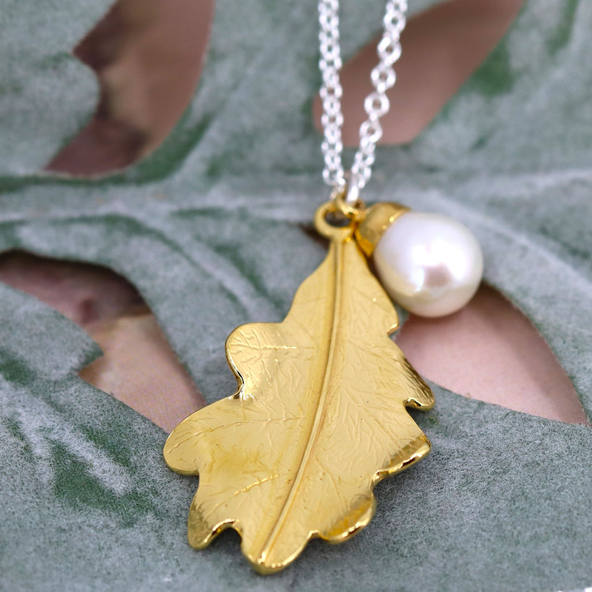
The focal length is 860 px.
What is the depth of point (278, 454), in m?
0.060
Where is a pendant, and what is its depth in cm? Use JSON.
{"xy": [306, 415], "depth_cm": 6.2}
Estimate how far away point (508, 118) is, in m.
0.082
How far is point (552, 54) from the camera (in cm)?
8.1
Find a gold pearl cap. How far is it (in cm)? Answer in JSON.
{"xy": [376, 224], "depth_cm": 7.4}
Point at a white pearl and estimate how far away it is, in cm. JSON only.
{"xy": [428, 264], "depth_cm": 7.0}
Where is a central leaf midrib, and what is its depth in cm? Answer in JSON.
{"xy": [320, 402], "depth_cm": 6.3}
